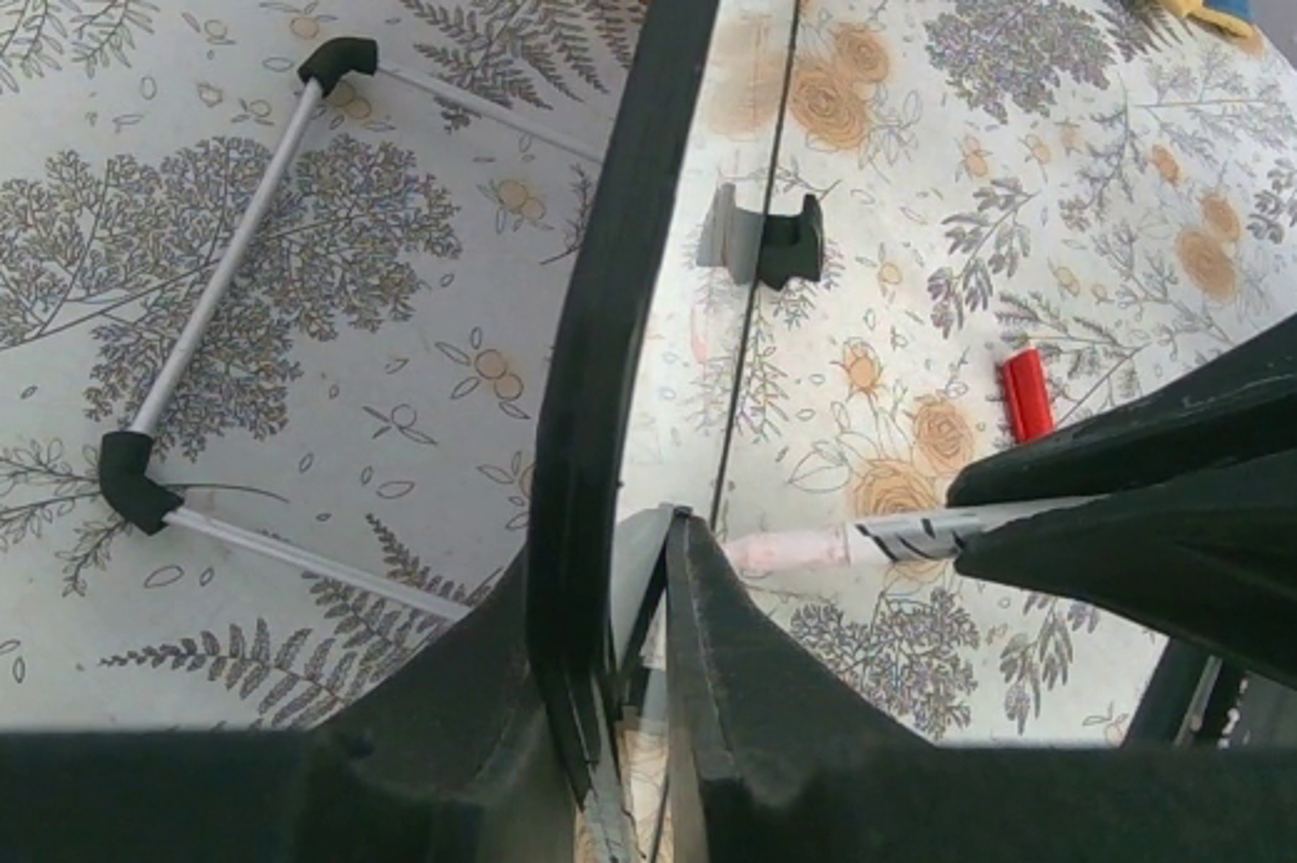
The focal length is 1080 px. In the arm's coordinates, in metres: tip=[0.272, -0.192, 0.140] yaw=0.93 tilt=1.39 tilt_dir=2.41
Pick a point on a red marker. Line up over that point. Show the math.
Red marker: at (1021, 370)
Where the gripper would land: (393, 720)
Gap right in the image ≈ 0.219 m
Gap up in the image ≈ 0.147 m
Image right, in the arm's axes = (cos(yaw), sin(yaw)) = (cos(0.93), sin(0.93)) = (0.598, 0.802)
Image up, in the arm's axes = (-sin(yaw), cos(yaw)) = (-0.802, 0.598)
Move = gap right · image right + gap up · image up = 0.219 · (0.598, 0.802) + 0.147 · (-0.802, 0.598) = (0.013, 0.264) m
Target = tip + move = (0.272, -0.192) + (0.013, 0.264) = (0.285, 0.072) m
Distance to move = √(0.013² + 0.264²) = 0.264 m
Lined up before the move (within 0.02 m)? 0.264 ≥ 0.02, so no
